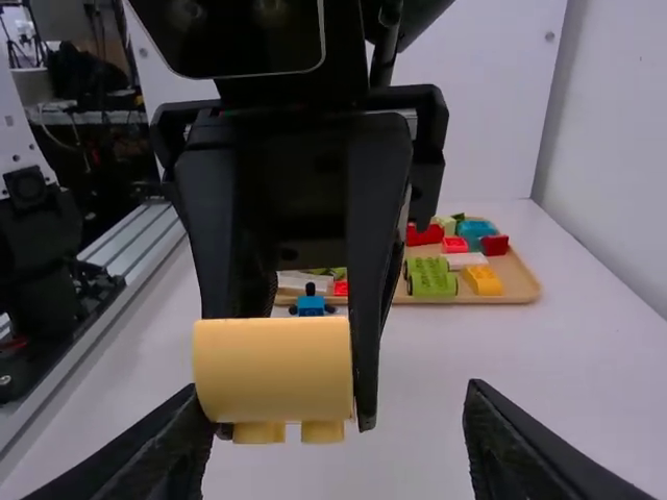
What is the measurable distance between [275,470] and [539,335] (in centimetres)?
32.8

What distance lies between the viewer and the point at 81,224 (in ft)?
1.333

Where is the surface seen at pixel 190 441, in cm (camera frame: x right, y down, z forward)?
(-2.9, 3.8, 8.3)

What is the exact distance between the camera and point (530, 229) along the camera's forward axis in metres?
0.732

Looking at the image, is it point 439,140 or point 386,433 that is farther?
point 386,433

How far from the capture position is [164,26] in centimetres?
9.1

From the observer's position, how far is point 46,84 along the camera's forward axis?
157.4cm

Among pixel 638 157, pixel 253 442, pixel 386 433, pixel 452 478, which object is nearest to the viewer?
pixel 253 442

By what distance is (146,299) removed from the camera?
56.3cm

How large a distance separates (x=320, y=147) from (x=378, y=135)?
1.8cm

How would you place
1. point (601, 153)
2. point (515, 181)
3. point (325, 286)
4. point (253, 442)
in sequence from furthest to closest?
point (515, 181) > point (601, 153) > point (325, 286) > point (253, 442)

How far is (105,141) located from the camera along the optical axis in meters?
1.704

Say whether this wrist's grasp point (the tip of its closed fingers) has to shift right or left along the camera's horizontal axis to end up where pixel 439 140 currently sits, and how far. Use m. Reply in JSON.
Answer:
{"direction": "right", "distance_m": 0.035}

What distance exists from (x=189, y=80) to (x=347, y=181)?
0.779 m

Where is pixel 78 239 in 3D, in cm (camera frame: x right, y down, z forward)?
(-25.5, -1.6, 40.4)

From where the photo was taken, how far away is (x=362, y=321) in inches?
4.11

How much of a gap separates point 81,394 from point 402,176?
43.9 centimetres

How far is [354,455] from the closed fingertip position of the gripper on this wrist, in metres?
0.283

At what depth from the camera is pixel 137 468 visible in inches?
2.46

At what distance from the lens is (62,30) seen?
63.15 inches

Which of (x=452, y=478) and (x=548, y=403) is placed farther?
(x=548, y=403)

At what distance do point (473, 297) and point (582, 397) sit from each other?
6.81 inches

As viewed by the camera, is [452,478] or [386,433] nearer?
[452,478]

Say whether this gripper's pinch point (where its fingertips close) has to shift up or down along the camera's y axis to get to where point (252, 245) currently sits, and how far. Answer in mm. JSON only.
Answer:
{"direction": "up", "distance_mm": 38}

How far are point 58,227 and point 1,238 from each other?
47 millimetres

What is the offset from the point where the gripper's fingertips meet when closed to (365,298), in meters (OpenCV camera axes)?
(0.007, -0.024, 0.011)

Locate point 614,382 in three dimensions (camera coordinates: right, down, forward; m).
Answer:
(0.279, 0.128, 0.404)
